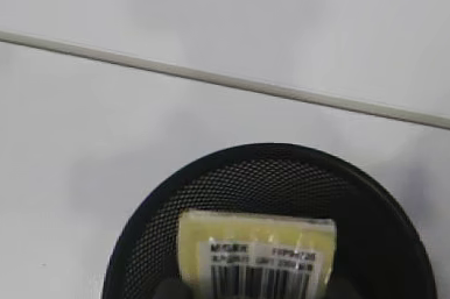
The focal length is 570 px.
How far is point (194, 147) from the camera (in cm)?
26.7
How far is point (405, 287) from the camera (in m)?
0.142
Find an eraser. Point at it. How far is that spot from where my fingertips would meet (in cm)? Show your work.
Where the fingertips would meet: at (252, 296), depth ≈ 12.1 cm
Eraser: at (257, 269), depth ≈ 11.0 cm
Ahead = object depth - fingertip depth = 11.0 - 12.1 = -1.1 cm
Right of the fingertips ≈ 0.1 cm
Down from the fingertips ≈ -0.8 cm
Straight-line distance = √(ahead² + right² + down²) = √((-1.1)² + 0.1² + (-0.8)²) = 1.4 cm
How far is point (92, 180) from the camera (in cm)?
27.0
